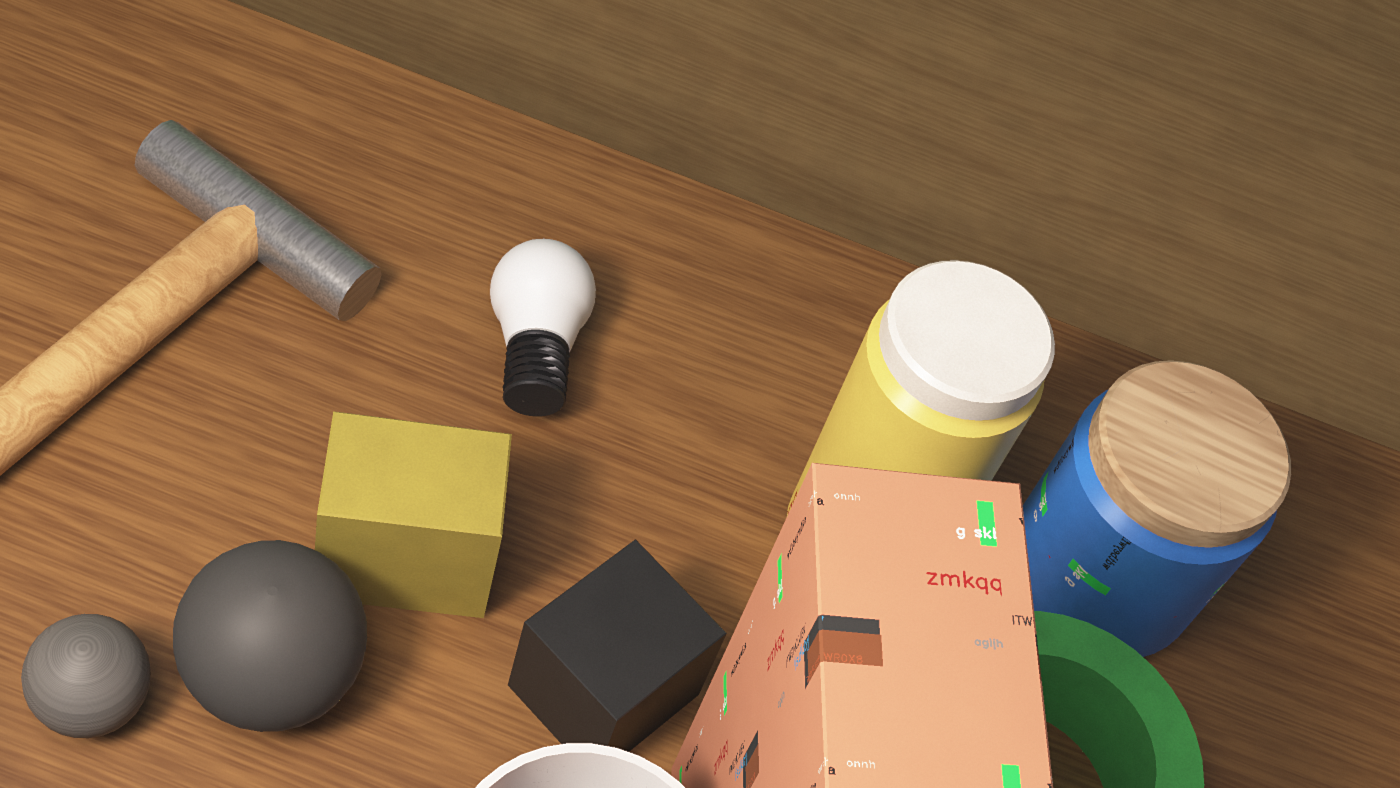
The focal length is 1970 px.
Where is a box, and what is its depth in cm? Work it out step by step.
Pixel: (414, 511)
Opposite edges: (319, 504), (502, 527)
Size in the image = √((502 − 319)² + (527 − 504)²) = 184 px
Physical size ≈ 6.4 cm
Depth = focal length × physical size / size in the image = 1970 × 6.4 / 184 = 68.5 cm
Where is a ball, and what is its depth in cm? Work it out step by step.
Pixel: (269, 635)
Opposite edges: (173, 636), (366, 636)
Size in the image = 366 − 173 = 193 px
Physical size ≈ 6.5 cm
Depth = focal length × physical size / size in the image = 1970 × 6.5 / 193 = 66.3 cm
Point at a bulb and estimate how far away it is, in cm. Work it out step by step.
Pixel: (540, 320)
Opposite edges: (543, 239), (543, 415)
Size in the image = 415 − 239 = 176 px
Physical size ≈ 7.2 cm
Depth = focal length × physical size / size in the image = 1970 × 7.2 / 176 = 80.6 cm
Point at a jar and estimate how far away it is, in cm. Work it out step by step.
Pixel: (941, 377)
Opposite edges: (848, 372), (1011, 447)
Size in the image = √((1011 − 848)² + (447 − 372)²) = 179 px
Physical size ≈ 6.3 cm
Depth = focal length × physical size / size in the image = 1970 × 6.3 / 179 = 69.3 cm
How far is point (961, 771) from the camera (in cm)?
50.7
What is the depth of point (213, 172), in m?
0.807
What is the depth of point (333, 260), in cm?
79.4
